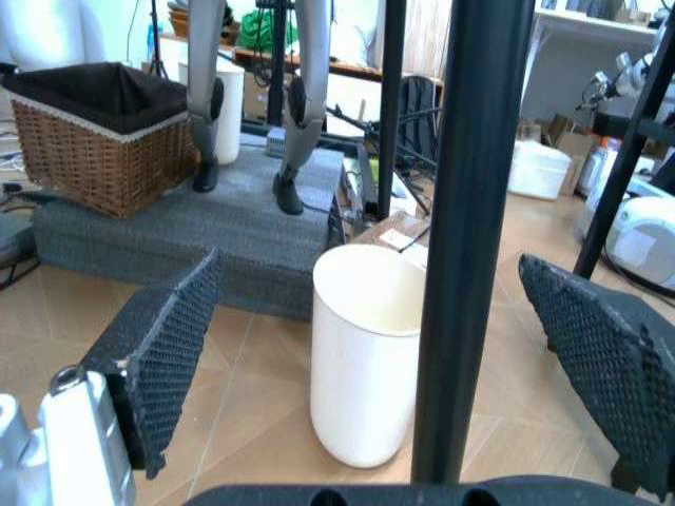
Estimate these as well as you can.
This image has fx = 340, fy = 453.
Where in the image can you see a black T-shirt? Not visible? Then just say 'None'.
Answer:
None
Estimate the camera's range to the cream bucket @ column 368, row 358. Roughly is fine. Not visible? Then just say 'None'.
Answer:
Approximately 52 cm.
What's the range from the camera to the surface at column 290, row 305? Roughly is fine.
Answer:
It's roughly 90 cm from the lens.
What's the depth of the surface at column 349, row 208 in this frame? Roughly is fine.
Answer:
Maybe 154 cm.
